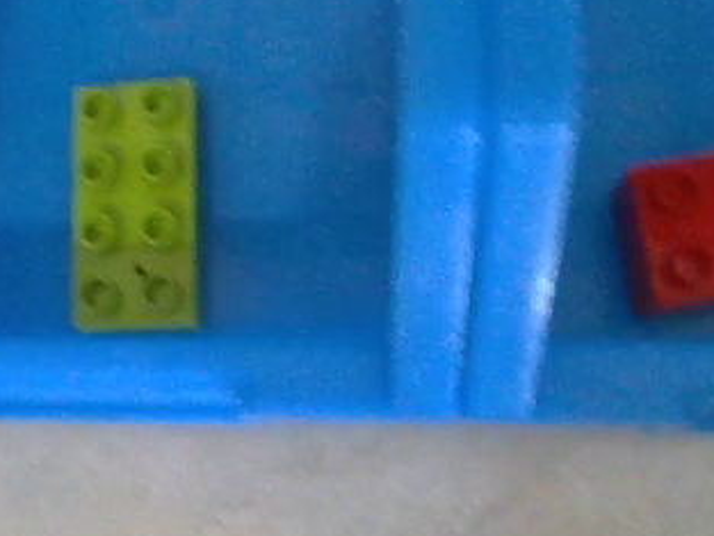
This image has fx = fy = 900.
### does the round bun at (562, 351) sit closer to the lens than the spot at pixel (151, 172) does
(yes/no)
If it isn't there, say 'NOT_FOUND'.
NOT_FOUND

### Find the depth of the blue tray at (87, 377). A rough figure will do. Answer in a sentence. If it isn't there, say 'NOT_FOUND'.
The blue tray at (87, 377) sits about 0.17 m away.

